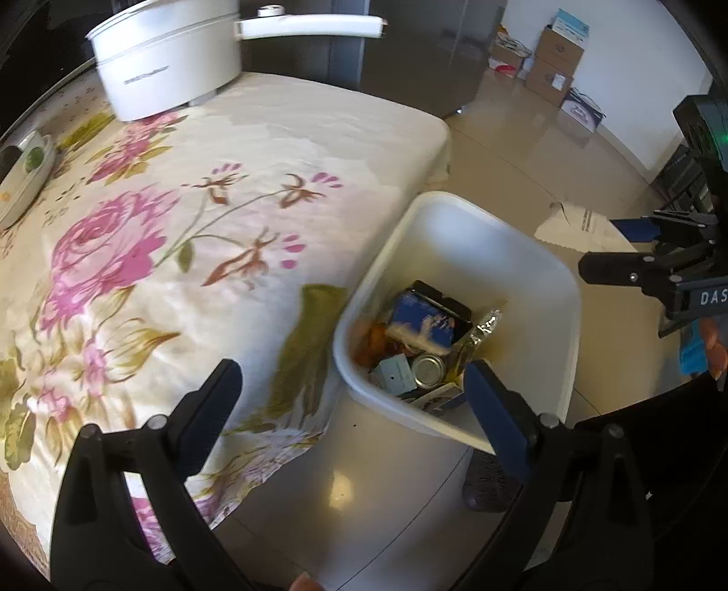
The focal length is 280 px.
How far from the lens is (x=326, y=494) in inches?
13.67

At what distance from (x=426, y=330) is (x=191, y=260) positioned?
12.12 inches

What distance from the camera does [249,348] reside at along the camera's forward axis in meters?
0.14

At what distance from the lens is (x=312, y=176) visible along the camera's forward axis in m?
0.20

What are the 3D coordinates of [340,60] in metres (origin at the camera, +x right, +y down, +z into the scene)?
(-0.020, -0.394, 0.365)

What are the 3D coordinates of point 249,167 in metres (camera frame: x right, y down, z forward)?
(-0.085, -0.100, 0.204)

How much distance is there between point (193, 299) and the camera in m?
0.15

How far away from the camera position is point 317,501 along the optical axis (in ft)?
1.12

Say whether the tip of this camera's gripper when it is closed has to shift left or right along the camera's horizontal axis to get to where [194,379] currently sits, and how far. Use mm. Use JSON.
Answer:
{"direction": "left", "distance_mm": 82}

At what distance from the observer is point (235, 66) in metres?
0.28

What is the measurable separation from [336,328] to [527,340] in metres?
0.26

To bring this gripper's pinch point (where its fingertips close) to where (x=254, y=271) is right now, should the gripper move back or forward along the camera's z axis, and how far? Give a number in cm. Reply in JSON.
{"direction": "forward", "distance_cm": 2.7}

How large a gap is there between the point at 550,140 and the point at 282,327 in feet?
4.84

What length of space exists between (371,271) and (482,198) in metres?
0.59

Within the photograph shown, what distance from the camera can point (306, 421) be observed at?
0.21 metres

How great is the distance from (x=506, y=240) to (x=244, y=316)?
10.63 inches

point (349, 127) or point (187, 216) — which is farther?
point (349, 127)

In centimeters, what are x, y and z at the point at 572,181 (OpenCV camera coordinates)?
(88.3, -42.8, 79.7)

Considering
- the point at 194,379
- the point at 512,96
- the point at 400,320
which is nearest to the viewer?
the point at 194,379

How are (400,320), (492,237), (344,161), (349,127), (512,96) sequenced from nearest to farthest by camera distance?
(344,161), (349,127), (492,237), (400,320), (512,96)

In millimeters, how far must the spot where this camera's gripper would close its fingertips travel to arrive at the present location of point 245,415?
63

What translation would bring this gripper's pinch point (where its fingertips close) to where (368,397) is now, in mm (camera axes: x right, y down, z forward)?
(12, 40, 49)

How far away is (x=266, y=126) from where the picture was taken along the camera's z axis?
23.9 centimetres

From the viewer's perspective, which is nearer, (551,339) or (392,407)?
(392,407)

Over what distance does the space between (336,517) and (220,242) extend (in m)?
0.43

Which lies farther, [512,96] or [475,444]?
[512,96]

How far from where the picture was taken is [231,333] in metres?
0.14
